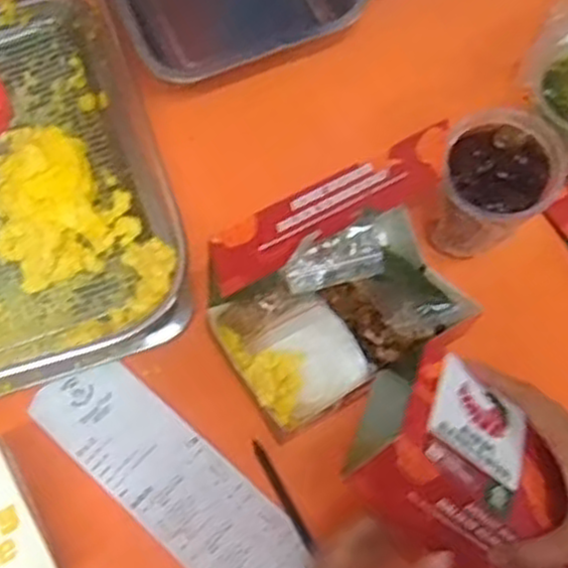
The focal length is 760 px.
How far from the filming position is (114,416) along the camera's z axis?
0.57 metres

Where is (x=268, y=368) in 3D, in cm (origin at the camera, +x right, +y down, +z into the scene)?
(-1.2, 6.2, 55.1)

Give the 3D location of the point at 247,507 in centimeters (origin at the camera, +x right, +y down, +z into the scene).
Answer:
(-2.7, 16.8, 55.6)

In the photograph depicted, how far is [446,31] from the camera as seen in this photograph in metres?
0.75

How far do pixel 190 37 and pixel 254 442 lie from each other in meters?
0.39

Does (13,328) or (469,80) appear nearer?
(13,328)

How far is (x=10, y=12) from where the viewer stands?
70.5cm

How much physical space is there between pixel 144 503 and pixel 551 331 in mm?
453

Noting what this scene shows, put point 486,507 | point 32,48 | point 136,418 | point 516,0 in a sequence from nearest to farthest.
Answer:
point 486,507 < point 136,418 < point 32,48 < point 516,0

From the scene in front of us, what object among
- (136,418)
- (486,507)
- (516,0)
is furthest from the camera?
(516,0)

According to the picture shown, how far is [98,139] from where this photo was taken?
67.6 cm

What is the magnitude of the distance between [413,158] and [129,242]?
0.24 meters

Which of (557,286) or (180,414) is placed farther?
(557,286)

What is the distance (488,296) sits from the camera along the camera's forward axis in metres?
0.80

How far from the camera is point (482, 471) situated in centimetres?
45.0

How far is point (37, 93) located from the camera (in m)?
0.69

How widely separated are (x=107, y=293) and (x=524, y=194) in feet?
1.07

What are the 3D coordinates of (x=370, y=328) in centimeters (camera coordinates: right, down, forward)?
(6.5, 3.6, 59.0)

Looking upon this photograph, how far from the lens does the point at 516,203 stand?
58.2 cm

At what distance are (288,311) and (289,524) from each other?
6.29 inches

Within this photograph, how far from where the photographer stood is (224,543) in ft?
1.78

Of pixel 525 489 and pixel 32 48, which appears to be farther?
pixel 32 48

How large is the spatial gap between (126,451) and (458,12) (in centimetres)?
50.4
